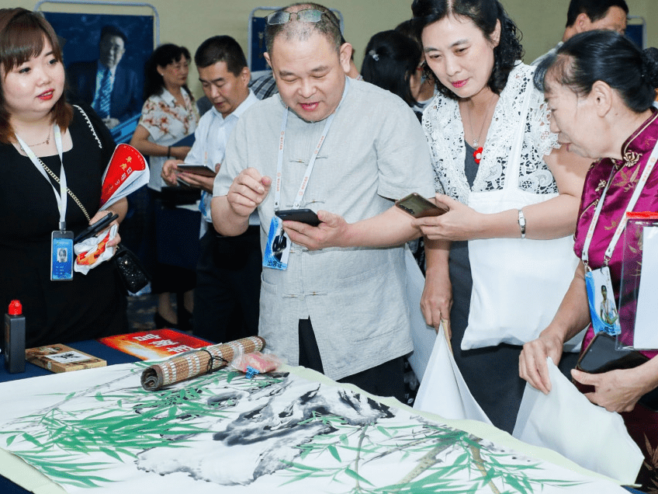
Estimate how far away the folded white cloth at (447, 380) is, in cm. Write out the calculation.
Edges: (440, 323), (489, 425)
Actual size: about 25.6 cm
Size in pixels = sqrt((489 - 440)^2 + (425 - 323)^2) = 113 px
Focal length: about 780 px
Distance = focal length * actual size / size in pixels = 780 * 25.6 / 113 = 176.7 cm
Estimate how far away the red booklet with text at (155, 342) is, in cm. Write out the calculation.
Edges: (98, 340), (212, 345)
Actual size: about 29.6 cm
Size in pixels = sqrt((212 - 98)^2 + (345 - 340)^2) = 114 px
Distance = focal length * actual size / size in pixels = 780 * 29.6 / 114 = 202.5 cm
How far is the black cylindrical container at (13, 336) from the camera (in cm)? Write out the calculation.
Edges: (15, 299), (15, 373)
Actual size: about 17.1 cm
Size in pixels = 373 - 299 = 74 px
Distance = focal length * actual size / size in pixels = 780 * 17.1 / 74 = 180.2 cm
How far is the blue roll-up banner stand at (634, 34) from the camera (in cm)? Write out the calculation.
Edges: (639, 16), (639, 48)
Actual size: about 33.6 cm
Size in pixels = 48 - 16 = 32 px
Distance = focal length * actual size / size in pixels = 780 * 33.6 / 32 = 819.0 cm
